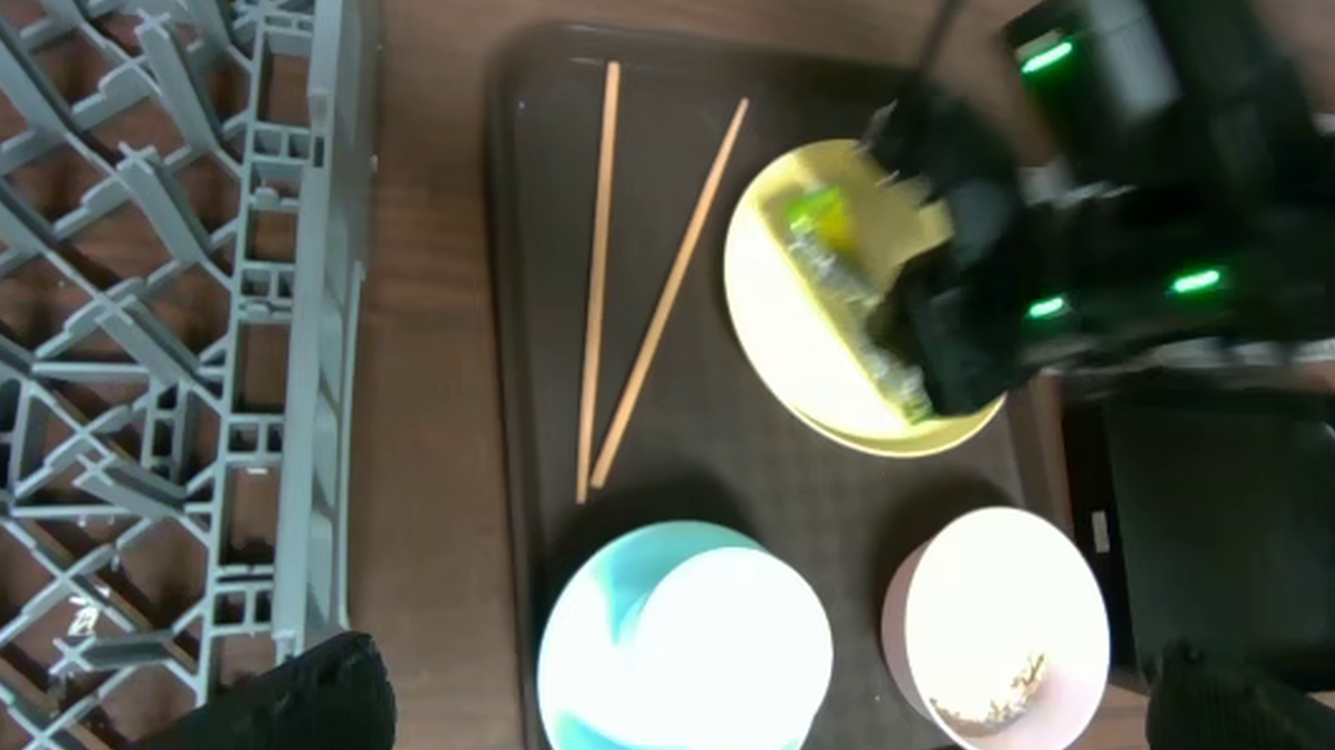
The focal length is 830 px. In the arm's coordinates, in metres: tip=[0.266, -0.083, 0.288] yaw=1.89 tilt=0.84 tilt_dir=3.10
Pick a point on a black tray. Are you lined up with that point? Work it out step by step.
Black tray: at (725, 464)
Going straight down, the gripper lands at: (504, 661)
Offset right in the image ≈ 0.098 m
Offset up in the image ≈ 0.097 m
Image right, in the arm's axes = (cos(yaw), sin(yaw)) = (cos(1.89), sin(1.89)) = (-0.314, 0.949)
Image up, in the arm's axes = (-sin(yaw), cos(yaw)) = (-0.949, -0.314)
Move = offset right × image right + offset up × image up = 0.098 × (-0.314, 0.949) + 0.097 × (-0.949, -0.314) = (-0.123, 0.063) m
New position = tip + move = (0.266, -0.083) + (-0.123, 0.063) = (0.143, -0.020) m
Distance to move = √((-0.123)² + 0.063²) = 0.138 m
Lined up (within 0.02 m)? 0.138 ≥ 0.02, so no
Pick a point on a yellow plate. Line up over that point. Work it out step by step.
Yellow plate: at (804, 363)
Going straight down, the gripper lands at: (504, 661)
Offset right in the image ≈ 0.140 m
Offset up in the image ≈ 0.157 m
Image right, in the arm's axes = (cos(yaw), sin(yaw)) = (cos(1.89), sin(1.89)) = (-0.314, 0.949)
Image up, in the arm's axes = (-sin(yaw), cos(yaw)) = (-0.949, -0.314)
Move = offset right × image right + offset up × image up = 0.140 × (-0.314, 0.949) + 0.157 × (-0.949, -0.314) = (-0.193, 0.084) m
New position = tip + move = (0.266, -0.083) + (-0.193, 0.084) = (0.073, 0.001) m
Distance to move = √((-0.193)² + 0.084²) = 0.210 m
Already lined up (within 0.02 m)? 0.210 ≥ 0.02, so no
